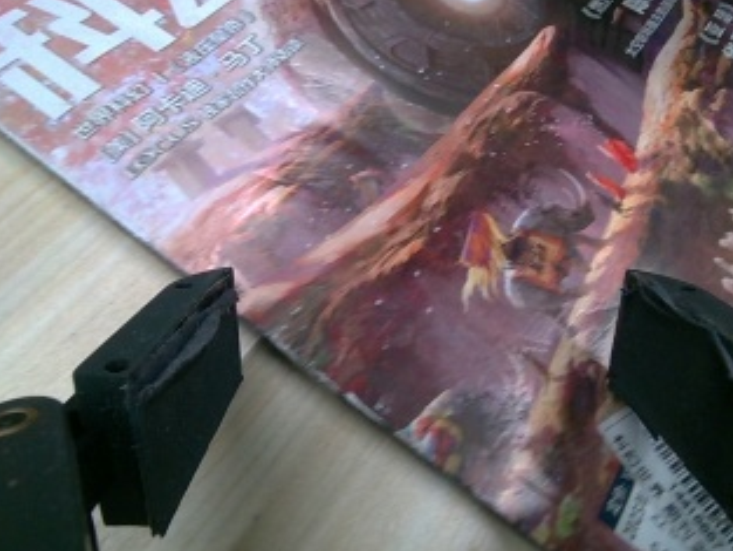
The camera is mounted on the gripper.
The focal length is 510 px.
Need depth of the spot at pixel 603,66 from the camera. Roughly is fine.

14 cm

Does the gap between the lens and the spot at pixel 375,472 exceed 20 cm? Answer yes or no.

no

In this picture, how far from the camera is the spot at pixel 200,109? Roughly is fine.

13 cm

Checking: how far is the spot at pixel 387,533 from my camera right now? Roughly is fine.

9 cm

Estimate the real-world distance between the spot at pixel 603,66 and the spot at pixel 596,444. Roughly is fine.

11 cm

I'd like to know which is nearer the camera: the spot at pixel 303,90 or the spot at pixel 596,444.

the spot at pixel 596,444

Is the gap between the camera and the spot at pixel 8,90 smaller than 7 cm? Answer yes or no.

no

